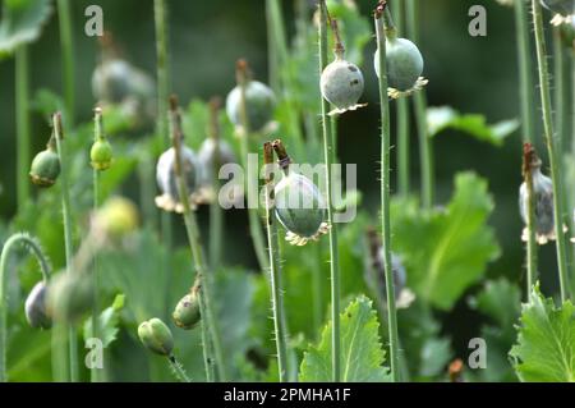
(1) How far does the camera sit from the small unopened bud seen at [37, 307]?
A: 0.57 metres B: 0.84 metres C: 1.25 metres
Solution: C: 1.25 metres
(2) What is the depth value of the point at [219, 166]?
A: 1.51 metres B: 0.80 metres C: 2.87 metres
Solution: A: 1.51 metres
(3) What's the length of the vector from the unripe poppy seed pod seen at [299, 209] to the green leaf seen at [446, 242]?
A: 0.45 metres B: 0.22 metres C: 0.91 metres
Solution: A: 0.45 metres
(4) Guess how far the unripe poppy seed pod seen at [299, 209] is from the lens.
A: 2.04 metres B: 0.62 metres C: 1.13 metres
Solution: C: 1.13 metres
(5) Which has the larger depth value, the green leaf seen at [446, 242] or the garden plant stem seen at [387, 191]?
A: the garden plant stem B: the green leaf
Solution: B: the green leaf
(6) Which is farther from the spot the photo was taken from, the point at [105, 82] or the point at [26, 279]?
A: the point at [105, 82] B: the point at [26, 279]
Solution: A: the point at [105, 82]
